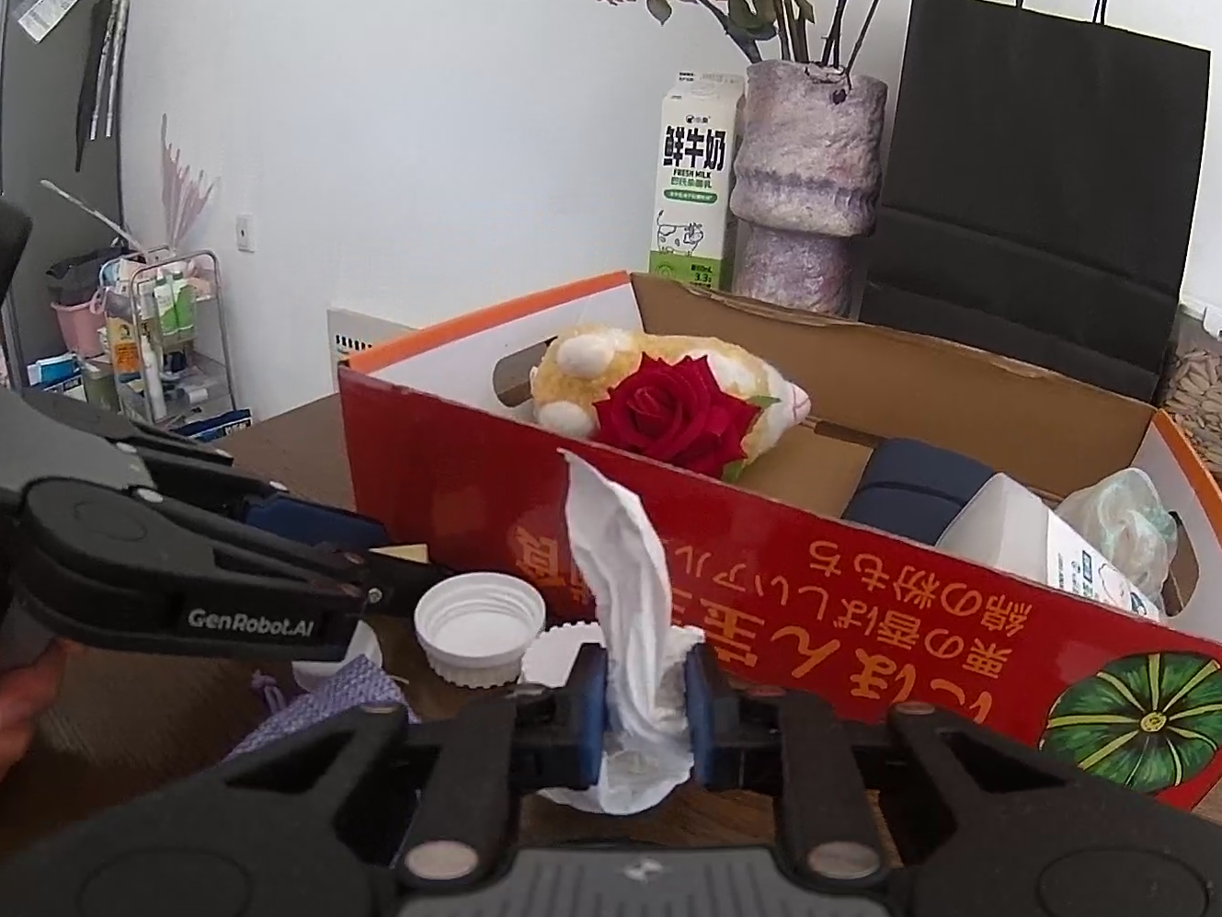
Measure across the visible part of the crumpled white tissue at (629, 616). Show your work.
True size ≈ 6.1 cm
Edge pixels: (620, 815), (636, 495)
Size in pixels = √((636 - 620)² + (815 - 495)²) = 320 px
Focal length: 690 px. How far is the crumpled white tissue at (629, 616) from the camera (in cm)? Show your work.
Distance from the camera = focal length · true size / size in pixels = 690 · 6.1 / 320 = 13.2 cm
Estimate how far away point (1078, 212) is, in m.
0.405
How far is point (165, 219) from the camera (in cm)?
152.6
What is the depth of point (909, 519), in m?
0.246
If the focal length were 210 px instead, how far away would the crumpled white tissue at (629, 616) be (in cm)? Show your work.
Distance from the camera = focal length · true size / size in pixels = 210 · 6.1 / 320 = 4.0 cm
